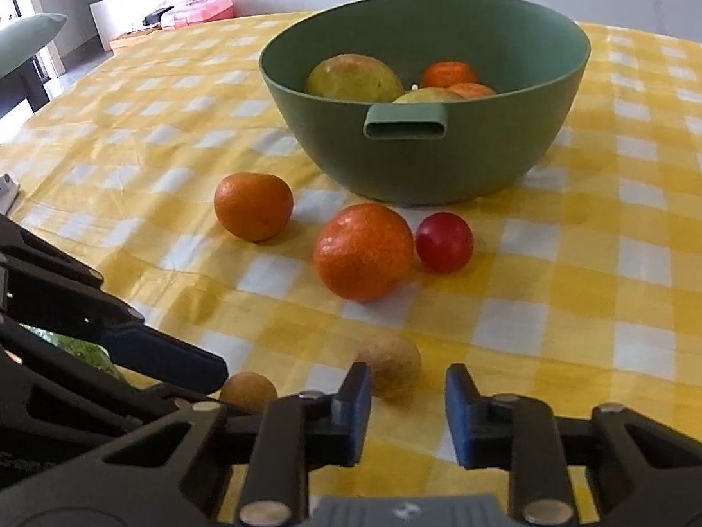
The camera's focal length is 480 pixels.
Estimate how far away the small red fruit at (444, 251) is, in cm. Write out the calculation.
Physical span ≈ 2.9 cm
Edges: (444, 212), (444, 273)
Apparent span = 273 − 212 = 61 px
Distance = focal length × physical span ÷ apparent span = 480 × 2.9 ÷ 61 = 22.8 cm
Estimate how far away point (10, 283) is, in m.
0.116
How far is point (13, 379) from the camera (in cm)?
7.6
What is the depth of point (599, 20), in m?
1.437
